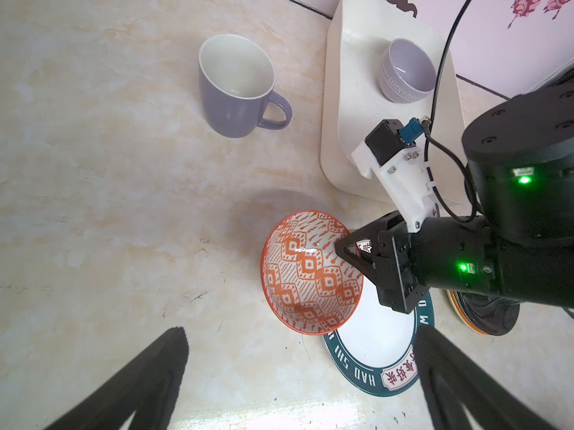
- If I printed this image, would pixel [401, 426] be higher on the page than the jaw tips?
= no
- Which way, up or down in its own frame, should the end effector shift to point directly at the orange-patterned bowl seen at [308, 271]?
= down
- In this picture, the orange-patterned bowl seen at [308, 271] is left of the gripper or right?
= right
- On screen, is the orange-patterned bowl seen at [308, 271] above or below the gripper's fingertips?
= above
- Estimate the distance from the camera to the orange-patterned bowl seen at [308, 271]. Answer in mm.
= 283
